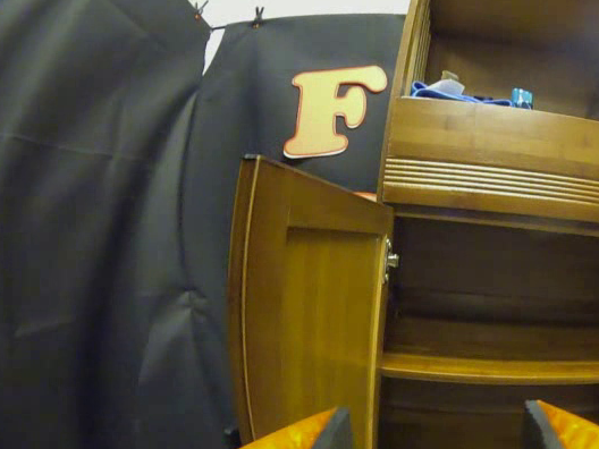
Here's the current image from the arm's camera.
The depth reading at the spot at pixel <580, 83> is 65.4 cm.
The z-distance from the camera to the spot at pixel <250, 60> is 115.7 cm.
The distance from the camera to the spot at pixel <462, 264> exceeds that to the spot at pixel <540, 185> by 37.3 cm.
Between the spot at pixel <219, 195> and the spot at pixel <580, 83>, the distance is 107.3 cm.
